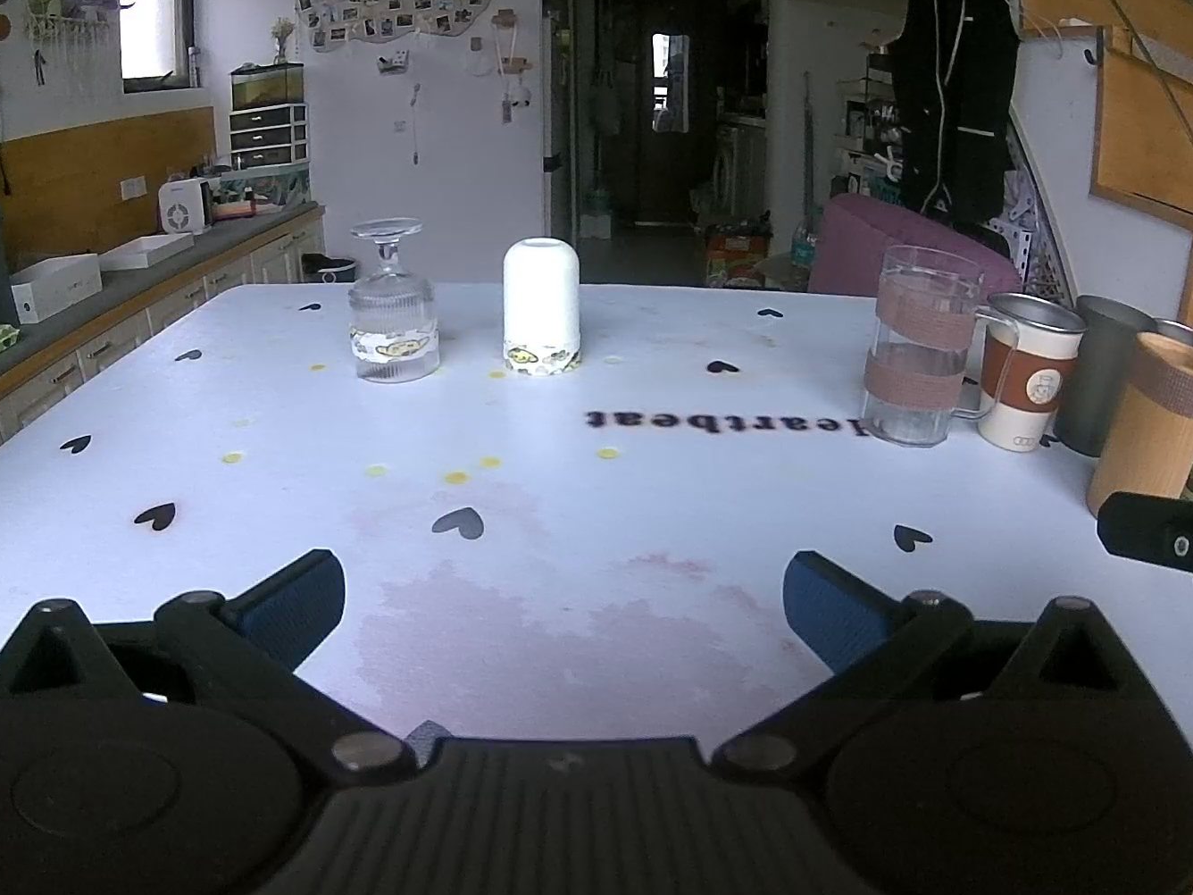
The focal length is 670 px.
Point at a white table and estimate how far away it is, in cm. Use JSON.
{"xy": [654, 492], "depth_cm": 36.9}
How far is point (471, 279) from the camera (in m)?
2.94
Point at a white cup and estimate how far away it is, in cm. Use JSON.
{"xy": [541, 308], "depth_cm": 49.6}
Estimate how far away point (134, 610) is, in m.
0.26
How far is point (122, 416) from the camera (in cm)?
44.8
